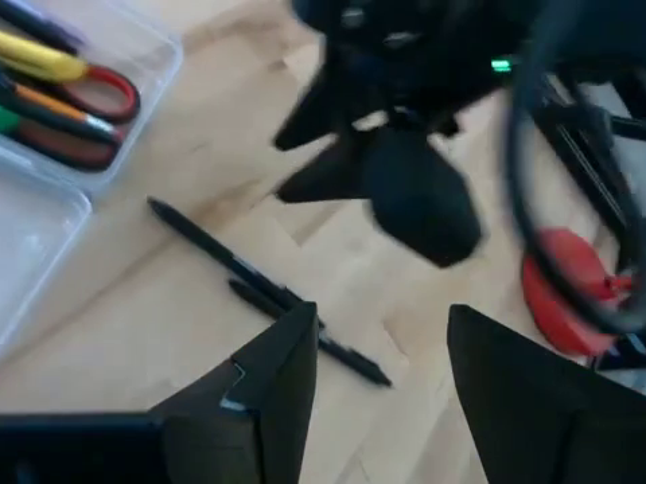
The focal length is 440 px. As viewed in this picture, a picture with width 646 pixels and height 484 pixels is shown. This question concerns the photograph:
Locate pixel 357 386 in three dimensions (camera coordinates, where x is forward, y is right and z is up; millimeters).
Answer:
(364, 29, -122)

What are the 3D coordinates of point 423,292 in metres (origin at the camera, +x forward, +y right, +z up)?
(0.450, 0.105, -0.053)

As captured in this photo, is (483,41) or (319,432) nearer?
(483,41)

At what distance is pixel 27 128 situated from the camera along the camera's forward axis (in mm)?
274

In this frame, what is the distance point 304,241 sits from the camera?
0.39m

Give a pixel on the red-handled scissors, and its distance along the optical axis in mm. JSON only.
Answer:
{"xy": [98, 93], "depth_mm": 304}

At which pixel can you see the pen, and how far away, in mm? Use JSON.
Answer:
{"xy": [263, 288], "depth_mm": 344}

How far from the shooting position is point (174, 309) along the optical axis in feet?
0.99

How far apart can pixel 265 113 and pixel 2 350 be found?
0.893ft

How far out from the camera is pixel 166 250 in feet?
1.03

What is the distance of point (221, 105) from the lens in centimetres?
38.4

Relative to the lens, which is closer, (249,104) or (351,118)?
(351,118)

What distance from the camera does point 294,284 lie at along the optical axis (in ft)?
1.20

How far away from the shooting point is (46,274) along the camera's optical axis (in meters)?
0.27

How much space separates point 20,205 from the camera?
27.1 cm

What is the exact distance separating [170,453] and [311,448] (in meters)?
0.32

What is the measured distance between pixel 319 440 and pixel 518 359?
288mm

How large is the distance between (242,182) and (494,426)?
0.32 m

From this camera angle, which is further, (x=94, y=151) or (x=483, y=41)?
(x=94, y=151)
